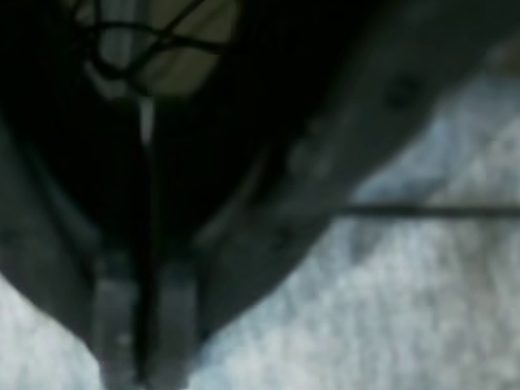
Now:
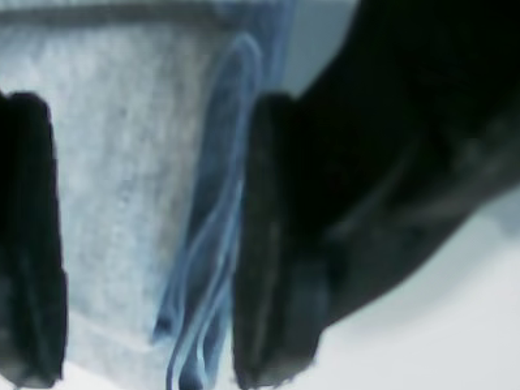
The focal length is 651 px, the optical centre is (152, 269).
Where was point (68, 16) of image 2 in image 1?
out of view
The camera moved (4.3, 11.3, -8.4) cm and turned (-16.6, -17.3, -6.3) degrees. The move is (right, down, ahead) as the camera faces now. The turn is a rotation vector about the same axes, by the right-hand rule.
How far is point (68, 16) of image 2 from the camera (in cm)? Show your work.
Match in image 1: out of view, so can't triangulate
Depth ≈ 18.1 cm
